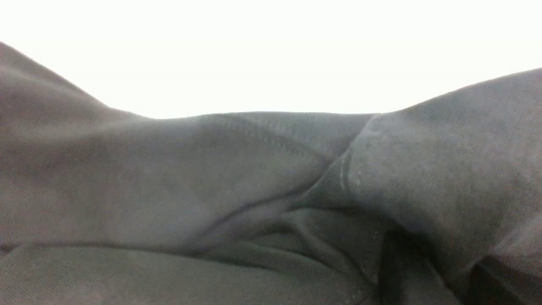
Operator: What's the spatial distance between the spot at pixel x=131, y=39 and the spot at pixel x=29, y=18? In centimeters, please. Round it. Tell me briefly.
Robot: Looks like 7 cm.
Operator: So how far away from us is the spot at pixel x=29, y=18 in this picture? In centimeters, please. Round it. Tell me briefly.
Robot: 22 cm, roughly.
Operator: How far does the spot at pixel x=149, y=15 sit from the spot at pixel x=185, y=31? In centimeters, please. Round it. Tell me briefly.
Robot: Close to 2 cm.
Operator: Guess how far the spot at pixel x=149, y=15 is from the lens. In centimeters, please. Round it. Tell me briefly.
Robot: It's roughly 20 cm from the lens.
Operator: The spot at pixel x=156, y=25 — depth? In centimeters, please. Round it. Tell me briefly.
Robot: It's roughly 20 cm from the lens.
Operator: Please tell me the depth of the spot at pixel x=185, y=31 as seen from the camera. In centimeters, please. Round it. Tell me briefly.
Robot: Looks like 20 cm.
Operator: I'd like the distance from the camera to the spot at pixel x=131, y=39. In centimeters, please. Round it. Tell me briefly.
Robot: 21 cm from the camera.
